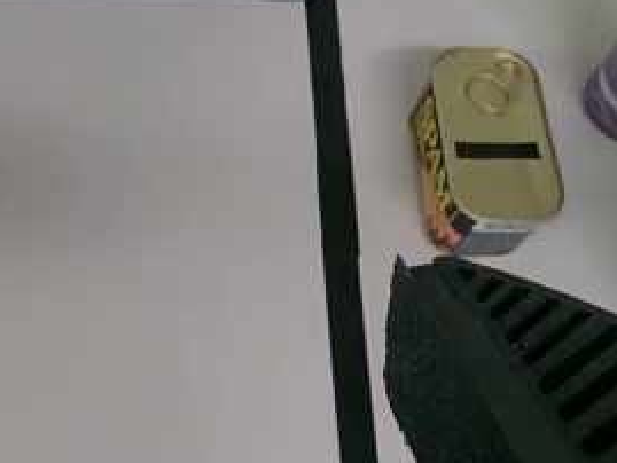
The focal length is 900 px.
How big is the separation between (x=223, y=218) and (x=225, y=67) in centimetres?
9.6

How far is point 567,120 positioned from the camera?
545 mm

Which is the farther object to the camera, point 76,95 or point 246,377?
point 76,95

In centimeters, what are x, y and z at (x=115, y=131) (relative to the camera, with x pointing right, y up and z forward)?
(-10.6, 5.5, 48.8)

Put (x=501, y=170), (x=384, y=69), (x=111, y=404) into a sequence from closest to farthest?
1. (x=111, y=404)
2. (x=501, y=170)
3. (x=384, y=69)

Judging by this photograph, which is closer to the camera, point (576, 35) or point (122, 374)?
point (122, 374)

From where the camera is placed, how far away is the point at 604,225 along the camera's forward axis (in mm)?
519

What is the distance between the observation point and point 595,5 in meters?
0.585

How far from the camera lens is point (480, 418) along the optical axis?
91 mm

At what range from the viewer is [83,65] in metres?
0.502

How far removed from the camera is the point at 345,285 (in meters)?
0.476

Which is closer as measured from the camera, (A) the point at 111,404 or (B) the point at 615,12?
(A) the point at 111,404

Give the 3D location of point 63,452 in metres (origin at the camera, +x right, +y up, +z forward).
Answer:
(-0.115, -0.105, 0.413)

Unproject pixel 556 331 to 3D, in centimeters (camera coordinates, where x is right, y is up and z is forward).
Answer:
(2.5, -1.0, 10.1)

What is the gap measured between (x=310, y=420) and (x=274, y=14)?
24.1cm

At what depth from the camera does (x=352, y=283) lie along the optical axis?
47.8cm

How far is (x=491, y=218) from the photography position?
1.489 feet

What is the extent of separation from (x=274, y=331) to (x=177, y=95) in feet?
0.480

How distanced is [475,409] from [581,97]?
491mm

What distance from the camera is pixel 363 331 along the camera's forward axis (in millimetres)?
468

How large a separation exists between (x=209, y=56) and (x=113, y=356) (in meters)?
0.187

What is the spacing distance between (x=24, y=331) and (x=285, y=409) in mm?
134

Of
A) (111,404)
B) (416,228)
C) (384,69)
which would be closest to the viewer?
(111,404)
